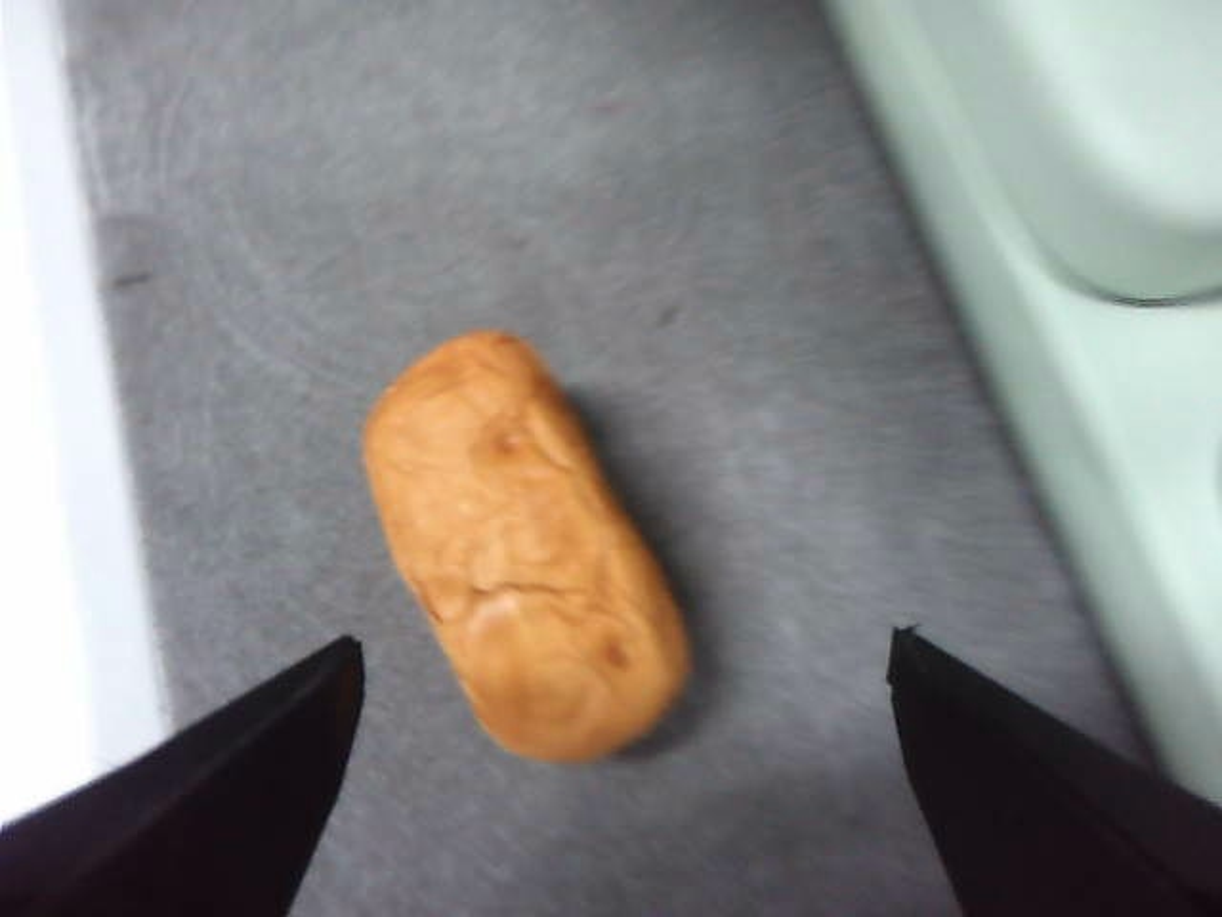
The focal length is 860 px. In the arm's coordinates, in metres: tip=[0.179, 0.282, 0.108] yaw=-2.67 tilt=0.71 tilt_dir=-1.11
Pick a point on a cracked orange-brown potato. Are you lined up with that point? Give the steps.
Cracked orange-brown potato: pixel (526, 545)
Where the gripper would land if lowered vertically: (625, 688)
Gap right in the image ≈ -0.019 m
Gap up in the image ≈ 0.026 m
Image right, in the arm's axes = (cos(yaw), sin(yaw)) = (cos(-2.67), sin(-2.67)) = (-0.891, -0.454)
Image up, in the arm's axes = (-sin(yaw), cos(yaw)) = (0.454, -0.891)
Move = gap right × image right + gap up × image up = -0.019 × (-0.891, -0.454) + 0.026 × (0.454, -0.891) = (0.029, -0.015) m
New position = tip + move = (0.179, 0.282) + (0.029, -0.015) = (0.208, 0.267) m
Length of the move = √(0.029² + (-0.015)²) = 0.033 m
Lined up (within 0.02 m)? 0.033 ≥ 0.02, so no
